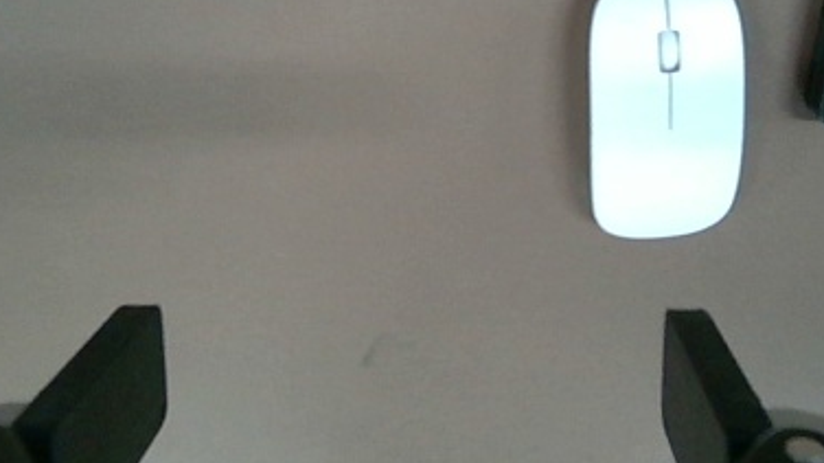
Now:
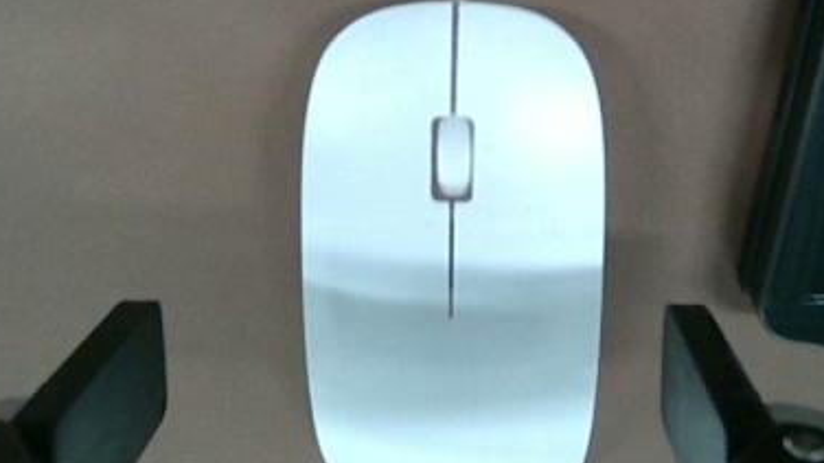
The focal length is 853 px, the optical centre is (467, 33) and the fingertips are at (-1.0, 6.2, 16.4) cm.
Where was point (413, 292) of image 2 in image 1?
[651, 118]
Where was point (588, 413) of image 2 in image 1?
[739, 173]
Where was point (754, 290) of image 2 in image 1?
[815, 108]
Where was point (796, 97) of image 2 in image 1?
out of view
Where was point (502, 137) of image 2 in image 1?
[693, 40]
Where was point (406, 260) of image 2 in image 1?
[647, 103]
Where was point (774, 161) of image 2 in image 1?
[823, 39]
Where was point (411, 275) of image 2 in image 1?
[650, 110]
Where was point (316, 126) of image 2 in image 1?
[597, 39]
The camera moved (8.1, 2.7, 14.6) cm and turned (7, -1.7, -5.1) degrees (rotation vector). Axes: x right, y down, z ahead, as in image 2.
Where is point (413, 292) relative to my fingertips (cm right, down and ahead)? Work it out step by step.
Match in image 1: (651, 118)
Lens distortion: small
Corrected for the turn = (651, 118) rotated by (-7, 1.7, 5.1) degrees = (669, 244)
Shift in x = 669 - 413 = 256 px
Pixels from centre = 669 - 467 = 202 px
Depth = (focal length * move right - pixels from centre * move ahead) / shift = (853 * 8.1 - 202 * 14.6) / 256 = (6909.3 - 2949.2) / 256 = 3960.1 / 256 = 15.5 cm
Right of the camera = (x - centre x) * depth / focal length = (413 - 467) * 15.5 / 853 = -1.0 cm
Down from the camera = (y - centre y) * depth / focal length = (292 - 33) * 15.5 / 853 = 4.7 cm
From the fingertips = (right, down, depth) - fingertips = (-1.0, 4.7, 15.5) - (-1.0, 6.2, 16.4) = (0.0, -1.5, -0.9) cm
Between the fingers? maybe
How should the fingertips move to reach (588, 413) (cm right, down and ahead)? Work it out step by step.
Match in image 1: (739, 173)
Lens distortion: small
Corrected for the turn = (739, 173) rotated by (-7, 1.7, 5.1) degrees = (757, 311)
Shift in x = 757 - 588 = 169 px
Pixels from centre = 757 - 467 = 290 px
Depth = (focal length * move right - pixels from centre * move ahead) / shift = (853 * 8.1 - 290 * 14.6) / 169 = (6909.3 - 4234) / 169 = 2675.3 / 169 = 15.8 cm
Right of the camera = (x - centre x) * depth / focal length = (588 - 467) * 15.8 / 853 = 2.2 cm
Down from the camera = (y - centre y) * depth / focal length = (413 - 33) * 15.8 / 853 = 7.0 cm
From the fingertips = (right, down, depth) - fingertips = (2.2, 7.0, 15.8) - (-1.0, 6.2, 16.4) = (3.2, 0.8, -0.6) cm
Between the fingers? maybe
